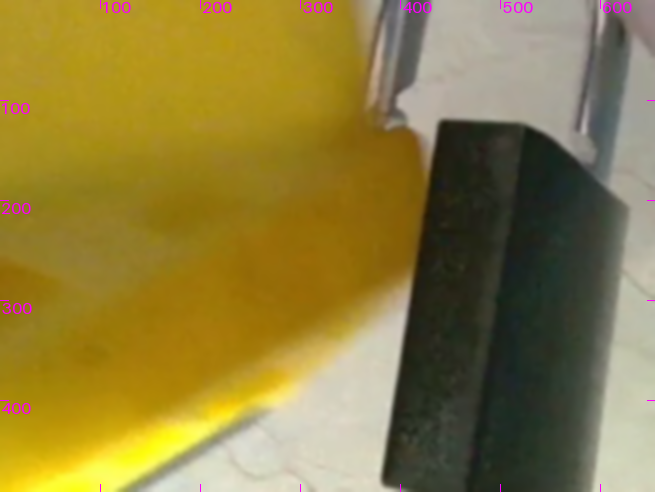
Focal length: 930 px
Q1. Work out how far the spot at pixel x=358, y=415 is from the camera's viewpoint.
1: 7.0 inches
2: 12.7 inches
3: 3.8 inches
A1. 1

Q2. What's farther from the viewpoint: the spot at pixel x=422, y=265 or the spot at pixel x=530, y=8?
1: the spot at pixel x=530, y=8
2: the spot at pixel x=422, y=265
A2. 1

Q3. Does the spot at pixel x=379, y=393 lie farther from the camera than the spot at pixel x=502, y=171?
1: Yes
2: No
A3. 1

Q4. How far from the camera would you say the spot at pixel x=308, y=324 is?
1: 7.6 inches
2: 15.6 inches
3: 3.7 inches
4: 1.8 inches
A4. 3

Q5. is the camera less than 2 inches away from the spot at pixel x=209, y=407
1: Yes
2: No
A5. 2

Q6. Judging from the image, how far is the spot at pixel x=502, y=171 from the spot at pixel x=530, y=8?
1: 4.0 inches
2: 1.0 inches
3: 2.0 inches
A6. 1

